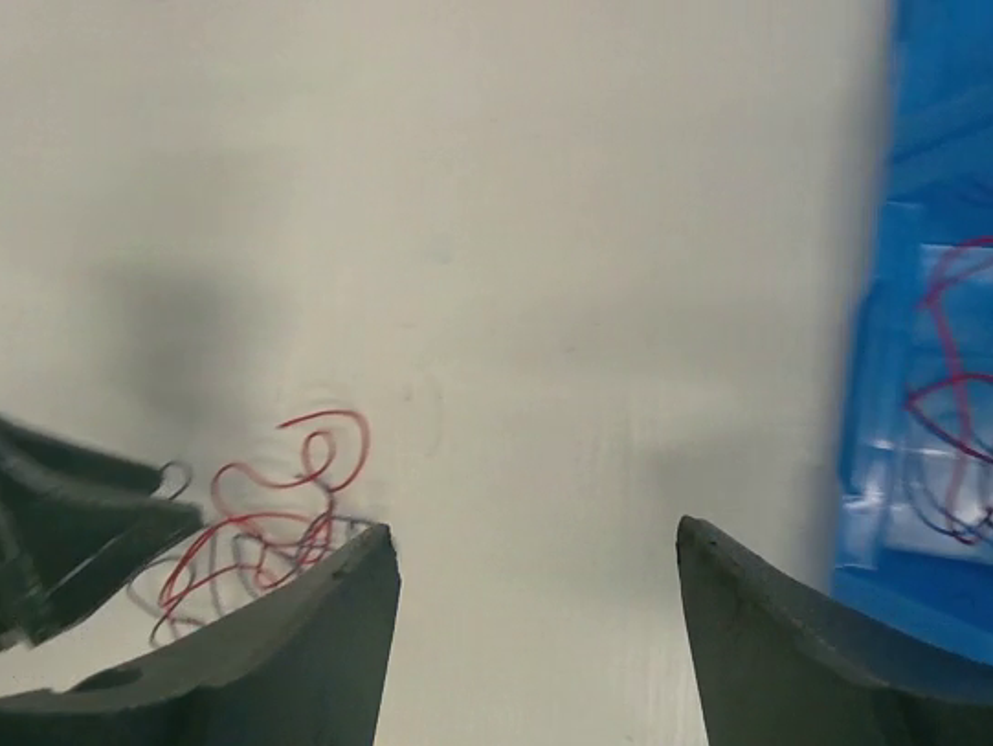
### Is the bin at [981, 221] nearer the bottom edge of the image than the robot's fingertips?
no

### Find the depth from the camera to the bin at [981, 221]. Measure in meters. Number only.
0.250

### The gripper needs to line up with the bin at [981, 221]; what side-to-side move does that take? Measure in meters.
0.155 right

